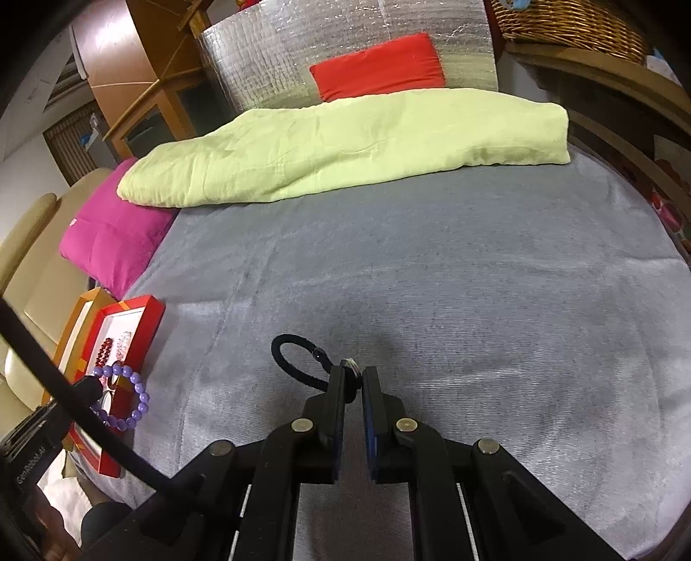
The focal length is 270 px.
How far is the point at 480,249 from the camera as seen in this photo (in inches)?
9.12

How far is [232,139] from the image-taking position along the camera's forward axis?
459 mm

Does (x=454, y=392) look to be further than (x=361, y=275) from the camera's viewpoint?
No

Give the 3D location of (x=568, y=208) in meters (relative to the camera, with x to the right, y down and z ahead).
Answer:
(0.279, -0.122, 0.235)

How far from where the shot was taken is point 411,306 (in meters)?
0.21

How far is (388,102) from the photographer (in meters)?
0.36

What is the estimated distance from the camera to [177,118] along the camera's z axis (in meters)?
0.59

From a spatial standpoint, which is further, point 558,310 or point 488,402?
point 558,310

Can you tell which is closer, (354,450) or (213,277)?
(354,450)

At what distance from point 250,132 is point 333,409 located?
0.59 meters

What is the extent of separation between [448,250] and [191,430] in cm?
30.2

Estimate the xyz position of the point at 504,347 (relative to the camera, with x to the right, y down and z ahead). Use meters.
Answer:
(0.114, 0.032, 0.170)

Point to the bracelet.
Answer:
(139, 389)

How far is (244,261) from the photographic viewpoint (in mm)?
329

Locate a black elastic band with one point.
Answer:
(281, 345)

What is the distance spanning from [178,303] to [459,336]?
35.4 centimetres

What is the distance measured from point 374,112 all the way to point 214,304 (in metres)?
0.38

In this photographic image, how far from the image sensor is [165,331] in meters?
0.29

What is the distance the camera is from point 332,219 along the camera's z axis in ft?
1.07
